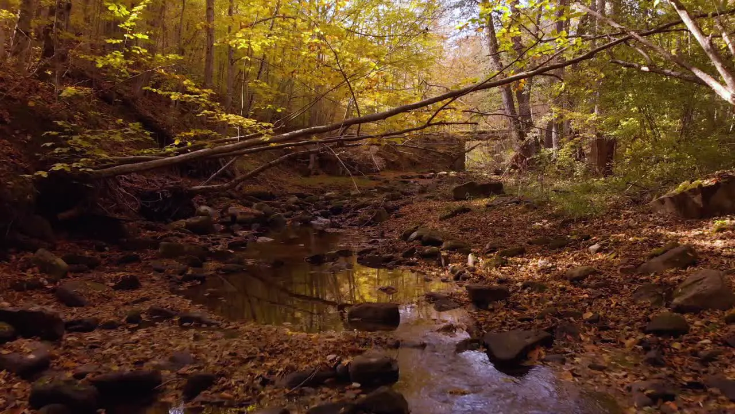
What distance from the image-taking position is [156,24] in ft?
49.1

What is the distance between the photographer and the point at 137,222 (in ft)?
35.6

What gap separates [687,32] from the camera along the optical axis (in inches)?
330

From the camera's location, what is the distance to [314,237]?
41.9ft

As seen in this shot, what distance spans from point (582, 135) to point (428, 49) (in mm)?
6136

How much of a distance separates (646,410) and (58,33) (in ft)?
40.1

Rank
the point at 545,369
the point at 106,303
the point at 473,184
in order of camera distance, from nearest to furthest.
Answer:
the point at 545,369
the point at 106,303
the point at 473,184

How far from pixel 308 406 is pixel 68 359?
2.69m

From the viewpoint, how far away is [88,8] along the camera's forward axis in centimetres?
1258

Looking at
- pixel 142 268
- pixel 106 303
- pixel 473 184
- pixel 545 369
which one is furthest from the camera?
pixel 473 184

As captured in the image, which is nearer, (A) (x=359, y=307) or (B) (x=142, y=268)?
(A) (x=359, y=307)

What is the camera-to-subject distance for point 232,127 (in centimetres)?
1584

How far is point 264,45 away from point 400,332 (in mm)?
6829

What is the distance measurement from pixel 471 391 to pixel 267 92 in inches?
502

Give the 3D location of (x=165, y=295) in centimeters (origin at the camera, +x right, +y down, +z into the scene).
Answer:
(-343, 149, 688)

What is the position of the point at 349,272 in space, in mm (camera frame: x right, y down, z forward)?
(-379, 1412, 8797)

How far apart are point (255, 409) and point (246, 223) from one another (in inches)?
408

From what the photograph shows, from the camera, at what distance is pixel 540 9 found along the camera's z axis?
656 centimetres

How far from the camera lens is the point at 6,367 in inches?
154

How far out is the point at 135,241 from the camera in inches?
366

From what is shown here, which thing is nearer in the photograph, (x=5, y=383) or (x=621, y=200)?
(x=5, y=383)

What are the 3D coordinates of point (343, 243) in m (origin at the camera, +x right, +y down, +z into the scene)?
(-0.72, 1.07, 11.95)

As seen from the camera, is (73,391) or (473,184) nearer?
(73,391)
